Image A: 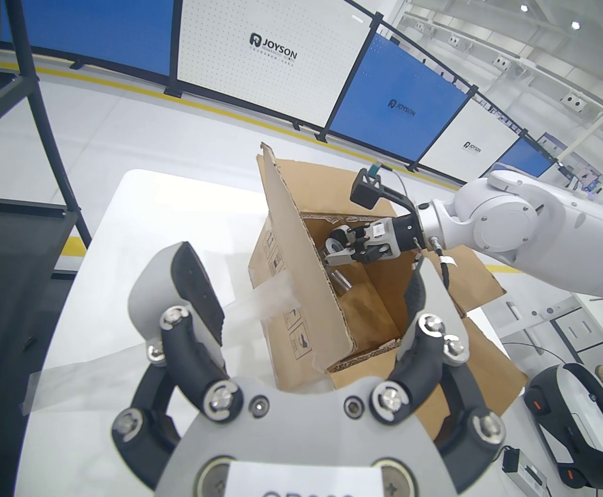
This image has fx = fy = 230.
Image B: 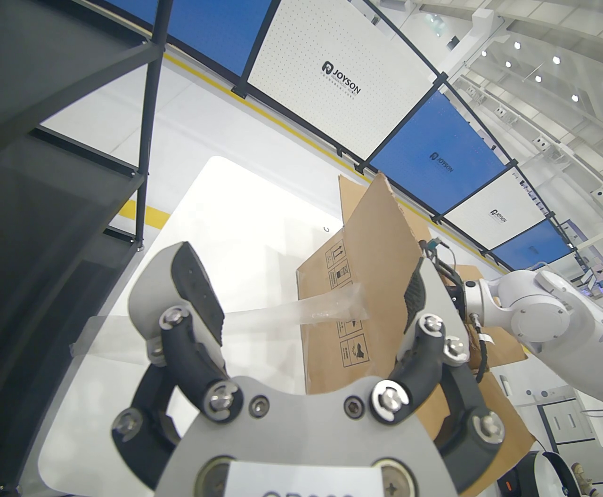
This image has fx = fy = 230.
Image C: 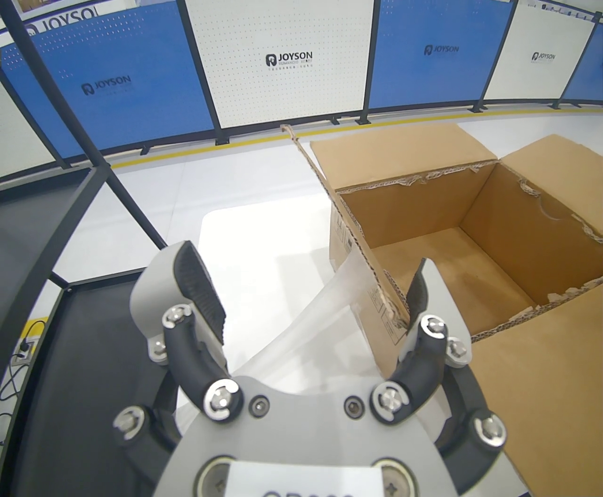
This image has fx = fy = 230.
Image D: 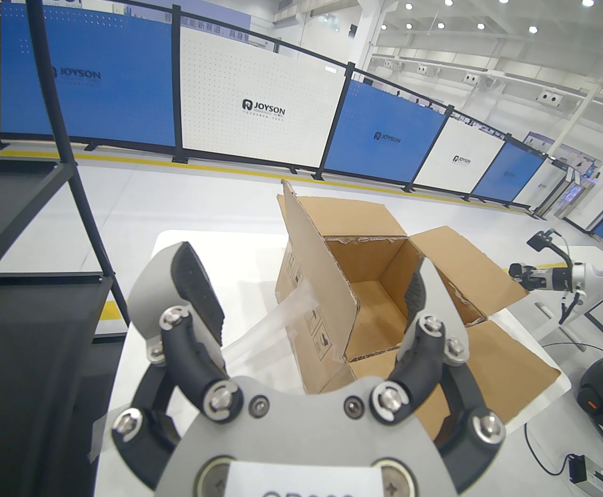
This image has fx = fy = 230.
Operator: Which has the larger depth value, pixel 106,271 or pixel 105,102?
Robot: pixel 105,102
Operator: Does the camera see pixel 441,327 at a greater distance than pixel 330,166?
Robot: no
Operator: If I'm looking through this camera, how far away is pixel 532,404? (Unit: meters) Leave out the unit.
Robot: 0.45
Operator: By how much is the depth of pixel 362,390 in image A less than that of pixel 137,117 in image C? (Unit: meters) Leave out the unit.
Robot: 1.80
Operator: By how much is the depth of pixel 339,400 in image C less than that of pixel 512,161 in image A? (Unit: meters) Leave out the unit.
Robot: 3.17
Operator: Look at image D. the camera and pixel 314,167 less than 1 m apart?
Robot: no
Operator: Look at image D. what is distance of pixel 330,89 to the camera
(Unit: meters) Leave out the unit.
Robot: 2.12
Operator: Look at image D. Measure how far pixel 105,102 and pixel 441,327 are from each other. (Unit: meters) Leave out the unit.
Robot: 2.61
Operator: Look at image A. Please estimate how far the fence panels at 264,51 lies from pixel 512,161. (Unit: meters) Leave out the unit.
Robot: 3.79
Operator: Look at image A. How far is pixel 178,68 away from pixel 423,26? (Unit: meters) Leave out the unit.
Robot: 3.59
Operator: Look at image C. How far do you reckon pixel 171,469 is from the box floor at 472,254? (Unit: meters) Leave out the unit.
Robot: 0.51
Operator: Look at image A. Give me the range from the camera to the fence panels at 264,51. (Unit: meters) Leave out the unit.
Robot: 1.78
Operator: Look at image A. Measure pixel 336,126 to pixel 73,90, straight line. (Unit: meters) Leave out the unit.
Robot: 2.22
